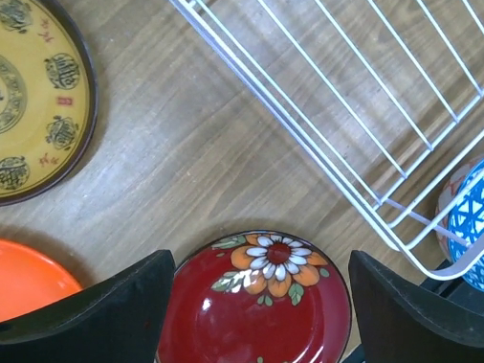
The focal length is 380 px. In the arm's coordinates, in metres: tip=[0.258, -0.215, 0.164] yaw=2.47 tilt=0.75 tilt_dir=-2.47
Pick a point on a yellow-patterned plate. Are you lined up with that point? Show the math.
Yellow-patterned plate: pixel (32, 88)
Spot straight below the gripper: (229, 207)
Gap right in the image ~ -0.128 m
Gap up in the image ~ 0.084 m
Image right, in the arm's axes = (cos(yaw), sin(yaw)) = (cos(2.47), sin(2.47)) = (-0.783, 0.622)
Image up, in the arm's axes = (-sin(yaw), cos(yaw)) = (-0.622, -0.783)
Move = gap right * image right + gap up * image up = -0.128 * (-0.783, 0.622) + 0.084 * (-0.622, -0.783) = (0.048, -0.145) m
New position = tip + move = (0.258, -0.215) + (0.048, -0.145) = (0.306, -0.360) m
Distance to move = sqrt(0.048**2 + (-0.145)**2) = 0.153 m
Lined up (within 0.02 m)? 0.153 >= 0.02, so no
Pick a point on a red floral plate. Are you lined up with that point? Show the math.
Red floral plate: pixel (255, 334)
Spot straight below the gripper: (229, 207)
Gap right in the image ~ 0.020 m
Gap up in the image ~ -0.107 m
Image right, in the arm's axes = (cos(yaw), sin(yaw)) = (cos(2.47), sin(2.47)) = (-0.783, 0.622)
Image up, in the arm's axes = (-sin(yaw), cos(yaw)) = (-0.622, -0.783)
Move = gap right * image right + gap up * image up = 0.020 * (-0.783, 0.622) + (-0.107) * (-0.622, -0.783) = (0.051, 0.096) m
New position = tip + move = (0.258, -0.215) + (0.051, 0.096) = (0.309, -0.119) m
Distance to move = sqrt(0.051**2 + 0.096**2) = 0.109 m
Lined up (within 0.02 m)? 0.109 >= 0.02, so no
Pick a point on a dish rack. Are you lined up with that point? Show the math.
Dish rack: pixel (363, 62)
Spot straight below the gripper: (229, 207)
Gap right in the image ~ 0.107 m
Gap up in the image ~ 0.110 m
Image right, in the arm's axes = (cos(yaw), sin(yaw)) = (cos(2.47), sin(2.47)) = (-0.783, 0.622)
Image up, in the arm's axes = (-sin(yaw), cos(yaw)) = (-0.622, -0.783)
Move = gap right * image right + gap up * image up = 0.107 * (-0.783, 0.622) + 0.110 * (-0.622, -0.783) = (-0.152, -0.020) m
New position = tip + move = (0.258, -0.215) + (-0.152, -0.020) = (0.106, -0.235) m
Distance to move = sqrt((-0.152)**2 + (-0.020)**2) = 0.153 m
Lined up (within 0.02 m)? 0.153 >= 0.02, so no
